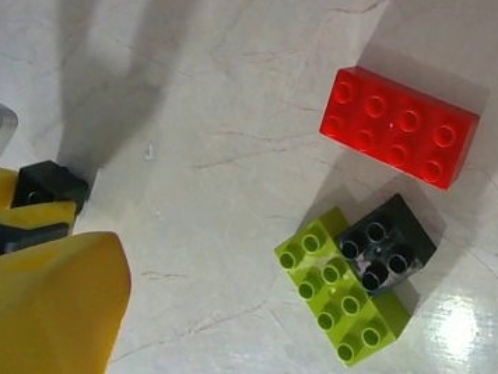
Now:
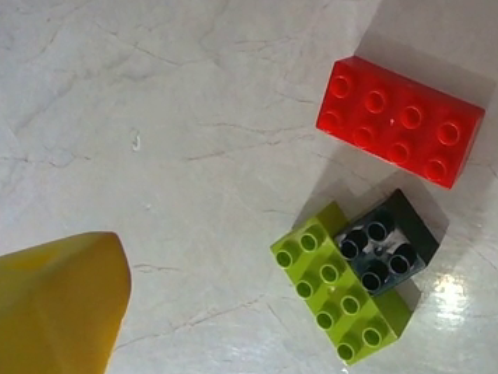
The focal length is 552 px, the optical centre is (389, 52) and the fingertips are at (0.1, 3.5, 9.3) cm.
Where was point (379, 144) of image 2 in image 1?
[379, 147]
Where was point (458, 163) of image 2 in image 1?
[453, 165]
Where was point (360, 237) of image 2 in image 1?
[360, 238]
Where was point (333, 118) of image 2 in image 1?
[336, 122]
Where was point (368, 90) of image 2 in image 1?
[369, 95]
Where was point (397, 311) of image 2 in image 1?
[396, 312]
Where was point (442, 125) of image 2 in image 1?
[438, 128]
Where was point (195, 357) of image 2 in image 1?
[198, 365]
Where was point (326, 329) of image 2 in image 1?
[327, 330]
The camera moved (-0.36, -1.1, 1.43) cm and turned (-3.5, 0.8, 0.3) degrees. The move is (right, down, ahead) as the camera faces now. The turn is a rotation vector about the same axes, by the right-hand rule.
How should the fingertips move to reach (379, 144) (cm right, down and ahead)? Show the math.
Same point in image 1: (379, 147)
Lens distortion: small
With the camera's turn undone = (379, 147) rotated by (3.5, -0.8, -0.3) degrees = (372, 113)
Disparity in y = 113 − 144 = -31 px
Pixels from centre = 113 − 52 = 61 px
Depth = (focal length × move down − pixels from centre × move ahead) ÷ disparity = (552 × (-1.1) − 61 × 1.43) ÷ (-31) = (-607.2 − 87.23) ÷ (-31) = -694.43 ÷ (-31) = 22.4 cm
Right of the camera = (x − centre x) × depth ÷ focal length = (379 − 389) × 22.4 ÷ 552 = -0.4 cm
Down from the camera = (y − centre y) × depth ÷ focal length = (144 − 52) × 22.4 ÷ 552 = 3.7 cm
Offset = (right, down, depth) − fingertips = (-0.4, 3.7, 22.4) − (0.1, 3.5, 9.3) = (-0.5, 0.2, 13.1) cm
Would closing now pinch that exact spot? no
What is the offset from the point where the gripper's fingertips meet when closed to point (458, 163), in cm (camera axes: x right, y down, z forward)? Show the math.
Same point in image 1: (453, 165)
Lens distortion: small
With the camera's turn undone = (453, 165) rotated by (3.5, -0.8, -0.3) degrees = (445, 130)
Disparity in y = 130 − 163 = -33 px
Pixels from centre = 130 − 52 = 78 px
Depth = (focal length × move down − pixels from centre × move ahead) ÷ disparity = (552 × (-1.1) − 78 × 1.43) ÷ (-33) = (-607.2 − 111.54) ÷ (-33) = -718.74 ÷ (-33) = 21.8 cm
Right of the camera = (x − centre x) × depth ÷ focal length = (458 − 389) × 21.8 ÷ 552 = 2.7 cm
Down from the camera = (y − centre y) × depth ÷ focal length = (163 − 52) × 21.8 ÷ 552 = 4.4 cm
Offset = (right, down, depth) − fingertips = (2.7, 4.4, 21.8) − (0.1, 3.5, 9.3) = (2.6, 0.9, 12.5) cm
Would closing now pinch that exact spot? no
